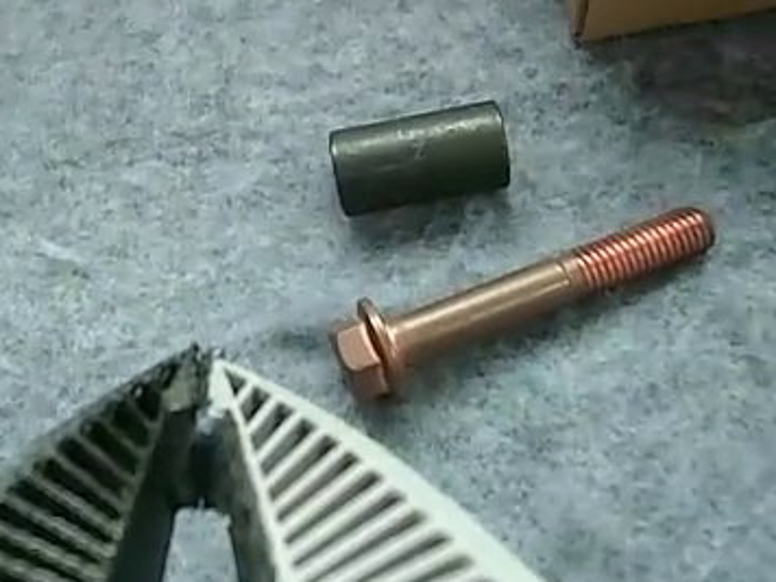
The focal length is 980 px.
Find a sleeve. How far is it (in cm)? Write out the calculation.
Pixel: (419, 158)
Opposite edges: (333, 176), (507, 142)
Span in the image = sqrt((507 - 333)^2 + (176 - 142)^2) = 177 px
Physical span ≈ 3.4 cm
Depth = focal length * physical span / span in the image = 980 * 3.4 / 177 = 18.8 cm
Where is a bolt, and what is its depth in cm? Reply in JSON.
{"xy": [530, 295], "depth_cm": 18.4}
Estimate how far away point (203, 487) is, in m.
0.123
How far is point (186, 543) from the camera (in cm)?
18.6
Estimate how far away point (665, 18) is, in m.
0.208
